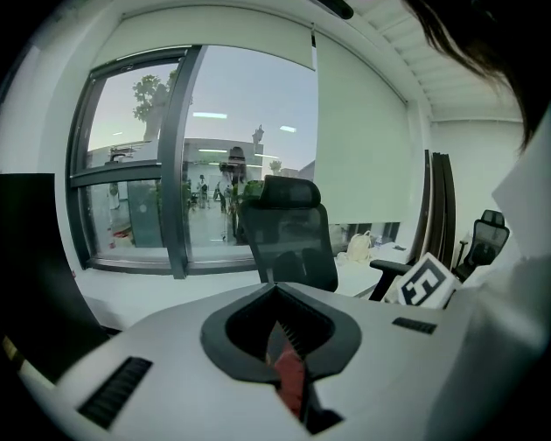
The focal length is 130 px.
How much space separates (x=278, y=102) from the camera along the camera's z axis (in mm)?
687

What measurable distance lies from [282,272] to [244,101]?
39.31 inches

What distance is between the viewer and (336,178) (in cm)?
89.3

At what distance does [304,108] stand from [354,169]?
1.973ft

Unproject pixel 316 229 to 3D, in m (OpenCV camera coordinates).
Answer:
(0.233, 0.053, 0.734)

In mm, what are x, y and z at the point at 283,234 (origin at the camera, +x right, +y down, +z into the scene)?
(41, 67, 645)

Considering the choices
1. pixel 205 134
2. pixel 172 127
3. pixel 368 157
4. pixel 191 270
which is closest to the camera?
pixel 172 127

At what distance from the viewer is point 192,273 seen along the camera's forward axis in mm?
771

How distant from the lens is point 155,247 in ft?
2.387

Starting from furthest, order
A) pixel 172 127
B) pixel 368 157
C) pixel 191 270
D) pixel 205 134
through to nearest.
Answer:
pixel 368 157 > pixel 191 270 > pixel 205 134 > pixel 172 127

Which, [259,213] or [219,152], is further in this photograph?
[219,152]

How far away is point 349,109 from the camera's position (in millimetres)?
800

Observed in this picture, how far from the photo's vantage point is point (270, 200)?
626 millimetres

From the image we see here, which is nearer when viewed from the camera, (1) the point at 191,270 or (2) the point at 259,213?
(2) the point at 259,213

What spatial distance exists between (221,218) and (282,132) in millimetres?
692

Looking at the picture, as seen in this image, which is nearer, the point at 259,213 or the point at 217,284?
the point at 259,213

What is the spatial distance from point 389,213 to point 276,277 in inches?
60.27

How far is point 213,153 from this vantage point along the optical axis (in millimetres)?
708

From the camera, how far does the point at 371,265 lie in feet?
1.742

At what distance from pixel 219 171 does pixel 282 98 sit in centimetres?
64.6

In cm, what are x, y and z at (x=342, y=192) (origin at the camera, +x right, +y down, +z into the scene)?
(51.4, -21.9, 93.7)

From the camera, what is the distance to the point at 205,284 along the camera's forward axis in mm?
706

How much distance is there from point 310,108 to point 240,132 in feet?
1.699
